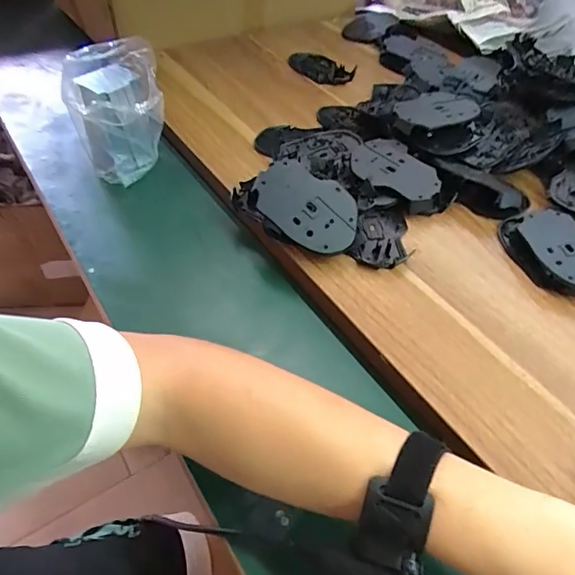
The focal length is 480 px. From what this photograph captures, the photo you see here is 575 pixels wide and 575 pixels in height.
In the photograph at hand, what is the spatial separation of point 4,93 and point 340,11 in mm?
620

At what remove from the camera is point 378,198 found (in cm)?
52.0

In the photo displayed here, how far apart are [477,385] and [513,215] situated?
0.782ft

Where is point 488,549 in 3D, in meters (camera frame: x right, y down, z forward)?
(0.101, 0.131, 0.240)

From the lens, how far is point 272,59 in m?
0.731

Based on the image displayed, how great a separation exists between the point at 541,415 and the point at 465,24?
0.775 meters

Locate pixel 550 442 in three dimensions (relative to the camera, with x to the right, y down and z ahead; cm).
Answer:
(20.0, 11.8, 36.6)

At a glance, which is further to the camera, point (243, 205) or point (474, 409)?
point (243, 205)

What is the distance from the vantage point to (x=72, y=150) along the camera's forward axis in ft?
1.986

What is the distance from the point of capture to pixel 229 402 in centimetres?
28.1

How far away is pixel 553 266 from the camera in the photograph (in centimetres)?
47.4

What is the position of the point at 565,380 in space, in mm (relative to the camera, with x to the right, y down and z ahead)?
(237, 80, 409)

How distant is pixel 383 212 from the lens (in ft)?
1.723

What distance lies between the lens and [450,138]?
1.955ft

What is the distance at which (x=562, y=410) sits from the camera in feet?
1.275

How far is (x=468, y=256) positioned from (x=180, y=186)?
0.332 metres

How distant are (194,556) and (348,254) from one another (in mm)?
335

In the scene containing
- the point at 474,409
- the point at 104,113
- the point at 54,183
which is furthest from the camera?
the point at 54,183

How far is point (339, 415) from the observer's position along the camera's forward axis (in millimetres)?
285

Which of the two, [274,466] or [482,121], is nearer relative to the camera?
[274,466]

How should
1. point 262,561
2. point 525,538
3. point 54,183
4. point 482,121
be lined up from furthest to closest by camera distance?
point 482,121, point 54,183, point 262,561, point 525,538

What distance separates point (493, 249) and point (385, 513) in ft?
1.145
